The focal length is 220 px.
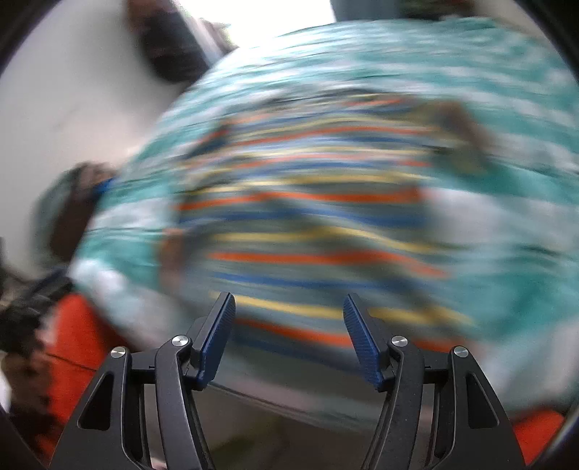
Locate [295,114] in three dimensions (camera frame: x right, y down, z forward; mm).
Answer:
(17, -263, 418)

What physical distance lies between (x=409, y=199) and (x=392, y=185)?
3.0 centimetres

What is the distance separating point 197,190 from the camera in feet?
1.26

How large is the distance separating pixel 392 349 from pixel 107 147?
2290 mm

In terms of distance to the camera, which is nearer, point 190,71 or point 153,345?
point 153,345

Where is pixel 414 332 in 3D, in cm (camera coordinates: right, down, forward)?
(11.4, 8.4, 16.5)

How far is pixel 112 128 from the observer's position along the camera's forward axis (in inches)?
54.61

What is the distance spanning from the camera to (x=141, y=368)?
61mm

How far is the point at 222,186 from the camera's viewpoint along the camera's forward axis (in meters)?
0.36

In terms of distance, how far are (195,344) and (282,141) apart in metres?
0.37

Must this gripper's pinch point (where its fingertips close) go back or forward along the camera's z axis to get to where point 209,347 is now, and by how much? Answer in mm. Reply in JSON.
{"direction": "back", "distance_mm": 51}

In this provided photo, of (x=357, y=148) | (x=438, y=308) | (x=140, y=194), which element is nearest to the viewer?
(x=438, y=308)

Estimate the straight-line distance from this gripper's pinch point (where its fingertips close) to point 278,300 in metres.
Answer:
0.10

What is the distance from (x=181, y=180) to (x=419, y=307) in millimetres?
477

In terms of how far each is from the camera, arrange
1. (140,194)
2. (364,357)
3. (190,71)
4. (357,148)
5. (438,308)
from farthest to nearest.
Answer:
(190,71) > (140,194) > (357,148) > (438,308) > (364,357)

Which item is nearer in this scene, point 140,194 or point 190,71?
point 140,194

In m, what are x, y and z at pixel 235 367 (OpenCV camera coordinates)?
(-0.055, 0.135, 0.203)

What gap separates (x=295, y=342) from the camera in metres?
0.20

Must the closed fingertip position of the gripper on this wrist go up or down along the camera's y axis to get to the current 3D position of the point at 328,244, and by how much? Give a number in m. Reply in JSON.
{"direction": "up", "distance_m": 0.031}

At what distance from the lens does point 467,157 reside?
230 millimetres

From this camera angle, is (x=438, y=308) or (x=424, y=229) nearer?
(x=438, y=308)

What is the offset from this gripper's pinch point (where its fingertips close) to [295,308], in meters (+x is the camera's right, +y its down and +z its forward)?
(0.007, 0.032, 0.085)

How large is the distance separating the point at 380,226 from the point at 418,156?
0.453ft

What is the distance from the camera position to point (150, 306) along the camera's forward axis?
0.28 m

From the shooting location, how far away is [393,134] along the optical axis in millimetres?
298

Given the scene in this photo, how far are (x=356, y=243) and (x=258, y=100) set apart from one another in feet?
1.67

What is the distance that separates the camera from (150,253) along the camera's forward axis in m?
0.34
